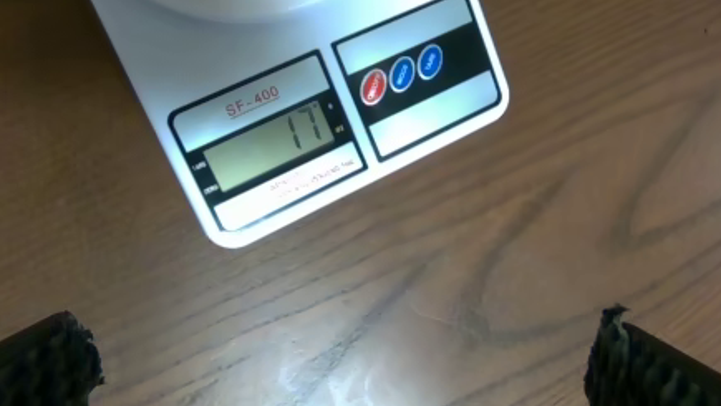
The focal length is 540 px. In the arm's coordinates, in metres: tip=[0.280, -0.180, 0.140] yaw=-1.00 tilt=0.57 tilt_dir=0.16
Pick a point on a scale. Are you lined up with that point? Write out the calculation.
Scale: at (275, 148)
Spot straight below the gripper: (260, 258)
Offset right in the image ≈ 0.004 m
Offset up in the image ≈ 0.046 m
Image right, in the arm's axes = (cos(yaw), sin(yaw)) = (cos(-1.00), sin(-1.00)) = (0.540, -0.841)
Image up, in the arm's axes = (-sin(yaw), cos(yaw)) = (0.841, 0.540)
Move = offset right × image right + offset up × image up = 0.004 × (0.540, -0.841) + 0.046 × (0.841, 0.540) = (0.041, 0.021) m
New position = tip + move = (0.280, -0.180) + (0.041, 0.021) = (0.321, -0.159) m
Distance to move = √(0.041² + 0.021²) = 0.046 m
Lined up (within 0.02 m)? 0.046 ≥ 0.02, so no
